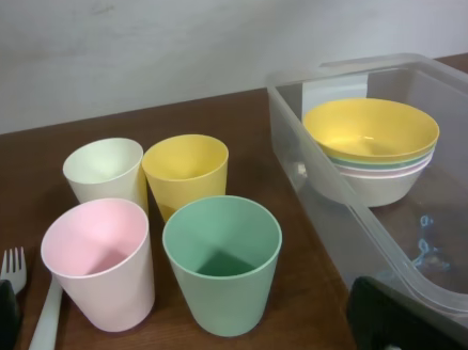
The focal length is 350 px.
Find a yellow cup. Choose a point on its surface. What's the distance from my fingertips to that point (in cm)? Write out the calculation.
Where the fingertips would meet: at (183, 297), depth ≈ 9.5 cm
Yellow cup: at (187, 159), depth ≈ 34.7 cm
Forward = object depth − fingertip depth = 34.7 − 9.5 = 25.2 cm
Right of the fingertips ≈ 0.1 cm
Down from the fingertips ≈ -4.9 cm
Total distance = √(forward² + right² + down²) = √(25.2² + 0.1² + (-4.9)²) = 25.7 cm
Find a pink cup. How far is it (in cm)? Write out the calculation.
Position in the image: (96, 257)
Edges: (91, 201), (103, 330)
Apparent span = √((103 − 91)² + (330 − 201)²) = 130 px
Real span ≈ 9.8 cm
Depth = focal length × real span / apparent span = 350 × 9.8 / 130 = 26.4 cm
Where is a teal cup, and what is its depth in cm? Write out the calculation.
Position in the image: (222, 231)
Edges: (206, 199), (256, 323)
Apparent span = √((256 − 206)² + (323 − 199)²) = 134 px
Real span ≈ 9.6 cm
Depth = focal length × real span / apparent span = 350 × 9.6 / 134 = 25.1 cm
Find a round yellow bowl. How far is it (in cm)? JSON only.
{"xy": [368, 130], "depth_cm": 38.8}
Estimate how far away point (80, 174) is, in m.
0.335
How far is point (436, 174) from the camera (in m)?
0.373
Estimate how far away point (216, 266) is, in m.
0.286
